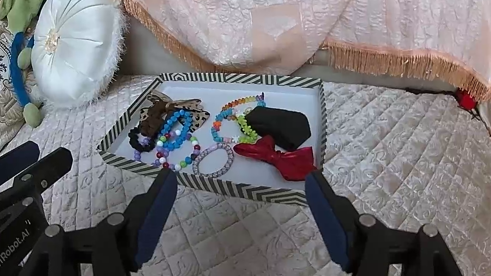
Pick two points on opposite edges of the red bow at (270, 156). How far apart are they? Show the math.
Real size ≈ 10.7 cm
Endpoints: (233, 147), (316, 168)
Apparent size = √((316 − 233)² + (168 − 147)²) = 86 px
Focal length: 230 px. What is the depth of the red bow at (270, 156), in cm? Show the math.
Distance = focal length × real size / apparent size = 230 × 10.7 / 86 = 28.6 cm
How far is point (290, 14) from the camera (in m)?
0.38
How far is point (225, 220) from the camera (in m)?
0.25
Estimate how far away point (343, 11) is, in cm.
34.8
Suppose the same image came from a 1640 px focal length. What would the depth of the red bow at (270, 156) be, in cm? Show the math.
Distance = focal length × real size / apparent size = 1640 × 10.7 / 86 = 204.0 cm
